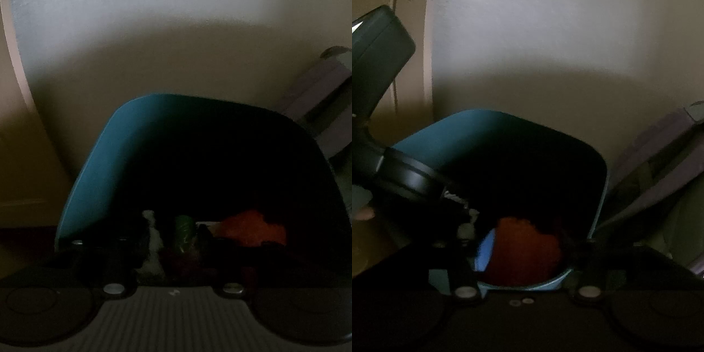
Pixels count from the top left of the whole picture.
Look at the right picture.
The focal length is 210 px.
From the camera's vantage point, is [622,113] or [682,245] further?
[622,113]

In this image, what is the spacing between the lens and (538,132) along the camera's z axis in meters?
0.29

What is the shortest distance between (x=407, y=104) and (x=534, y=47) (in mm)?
406

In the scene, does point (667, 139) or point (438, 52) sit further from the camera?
point (438, 52)

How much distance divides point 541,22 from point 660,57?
270 millimetres

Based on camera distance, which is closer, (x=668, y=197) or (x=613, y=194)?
(x=668, y=197)

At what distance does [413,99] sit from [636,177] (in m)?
0.61

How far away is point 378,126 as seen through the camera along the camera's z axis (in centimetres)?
60.4

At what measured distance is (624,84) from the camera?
381 mm

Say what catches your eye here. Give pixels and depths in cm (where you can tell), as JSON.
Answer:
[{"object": "grey-purple backpack", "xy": [696, 194], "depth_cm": 19.5}, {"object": "door", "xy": [411, 79], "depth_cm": 47.9}, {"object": "orange foam net", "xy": [528, 244]}, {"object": "bin", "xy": [443, 148], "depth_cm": 27.6}]

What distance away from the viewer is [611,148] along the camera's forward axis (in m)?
0.47

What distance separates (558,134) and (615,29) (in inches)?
11.28

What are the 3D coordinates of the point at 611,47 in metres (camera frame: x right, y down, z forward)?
(0.172, -0.270, 0.349)

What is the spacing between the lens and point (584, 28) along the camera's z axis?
0.35m

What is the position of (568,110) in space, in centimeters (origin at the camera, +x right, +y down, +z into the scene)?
(9.6, -15.6, 47.2)

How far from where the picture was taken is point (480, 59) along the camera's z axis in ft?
1.58

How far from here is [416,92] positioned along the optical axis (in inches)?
19.76

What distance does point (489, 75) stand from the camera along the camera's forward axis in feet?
1.65
